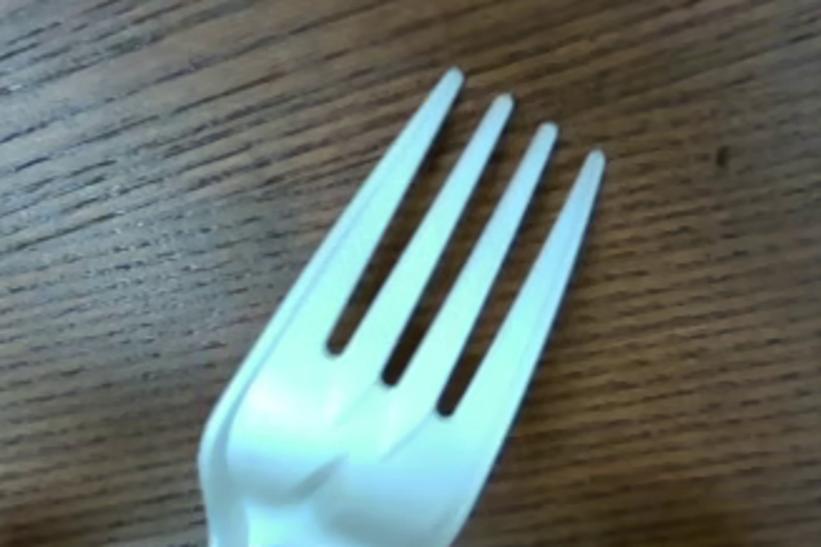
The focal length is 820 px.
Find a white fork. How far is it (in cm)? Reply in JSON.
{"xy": [340, 472], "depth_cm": 9.6}
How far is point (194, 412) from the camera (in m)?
0.100
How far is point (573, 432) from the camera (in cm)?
9.6
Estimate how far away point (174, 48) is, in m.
0.091
